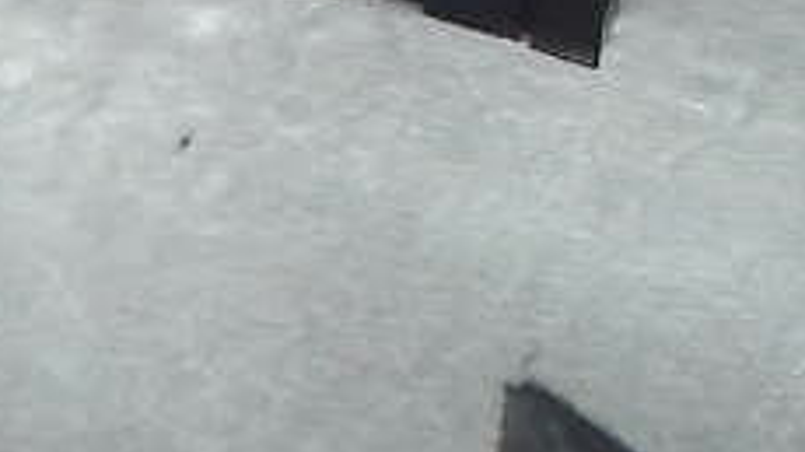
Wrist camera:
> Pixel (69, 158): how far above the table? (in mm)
0
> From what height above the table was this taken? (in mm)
297
